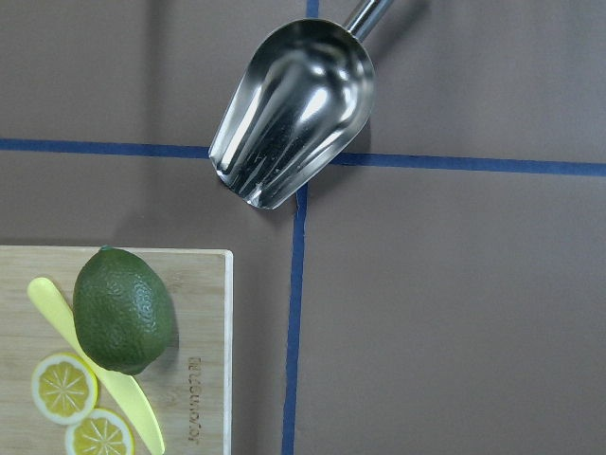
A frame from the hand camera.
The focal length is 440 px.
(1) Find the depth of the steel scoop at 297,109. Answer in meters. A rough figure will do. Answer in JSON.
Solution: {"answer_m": 0.34}
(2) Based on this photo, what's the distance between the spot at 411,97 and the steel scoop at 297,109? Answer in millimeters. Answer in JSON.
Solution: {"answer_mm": 95}
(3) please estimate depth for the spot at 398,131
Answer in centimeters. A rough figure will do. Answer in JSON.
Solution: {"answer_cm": 36}
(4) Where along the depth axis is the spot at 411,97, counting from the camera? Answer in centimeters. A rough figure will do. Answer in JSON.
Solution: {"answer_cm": 36}
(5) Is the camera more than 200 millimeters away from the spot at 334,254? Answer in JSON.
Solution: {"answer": true}
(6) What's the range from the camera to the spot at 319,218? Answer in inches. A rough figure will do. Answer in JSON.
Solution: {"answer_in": 14}
